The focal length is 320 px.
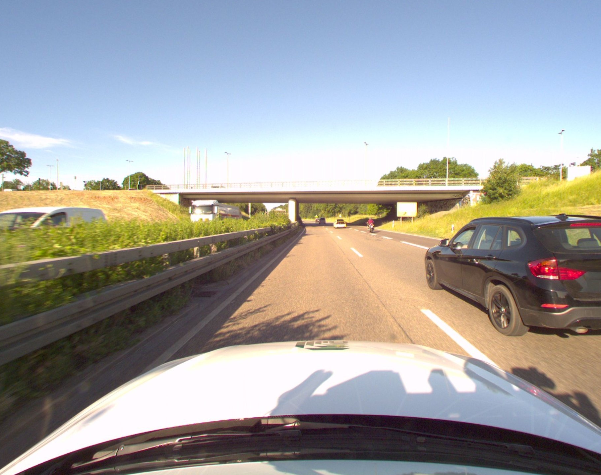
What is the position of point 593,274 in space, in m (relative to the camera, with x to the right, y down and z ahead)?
(2.73, 0.34, 2.88)

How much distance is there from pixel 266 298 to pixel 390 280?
313cm

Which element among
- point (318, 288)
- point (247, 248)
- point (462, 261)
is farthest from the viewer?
point (247, 248)

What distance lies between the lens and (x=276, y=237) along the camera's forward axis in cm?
1840

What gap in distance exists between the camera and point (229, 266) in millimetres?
8457

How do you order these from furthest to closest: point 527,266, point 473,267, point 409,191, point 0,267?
1. point 409,191
2. point 473,267
3. point 527,266
4. point 0,267

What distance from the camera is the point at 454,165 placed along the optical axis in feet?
234

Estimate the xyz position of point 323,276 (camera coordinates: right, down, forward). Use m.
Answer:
(0.63, 1.00, 8.43)

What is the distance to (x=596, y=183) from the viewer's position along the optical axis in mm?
24995

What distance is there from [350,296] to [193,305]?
289 cm

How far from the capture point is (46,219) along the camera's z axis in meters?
5.12

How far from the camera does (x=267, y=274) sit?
9.08m

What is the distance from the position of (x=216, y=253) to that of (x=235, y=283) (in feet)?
2.75

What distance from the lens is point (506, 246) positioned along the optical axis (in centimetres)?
421

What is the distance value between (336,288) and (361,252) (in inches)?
291

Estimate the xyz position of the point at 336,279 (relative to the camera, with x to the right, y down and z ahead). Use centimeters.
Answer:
(91, 102, 797)

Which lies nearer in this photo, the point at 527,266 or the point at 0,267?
the point at 0,267

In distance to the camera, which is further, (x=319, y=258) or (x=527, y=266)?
(x=319, y=258)

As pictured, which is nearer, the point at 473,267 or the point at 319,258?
the point at 473,267

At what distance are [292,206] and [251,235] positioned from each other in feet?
147

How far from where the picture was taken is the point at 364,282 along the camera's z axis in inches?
297

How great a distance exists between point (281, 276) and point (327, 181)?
4431 centimetres

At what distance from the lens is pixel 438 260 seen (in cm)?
639
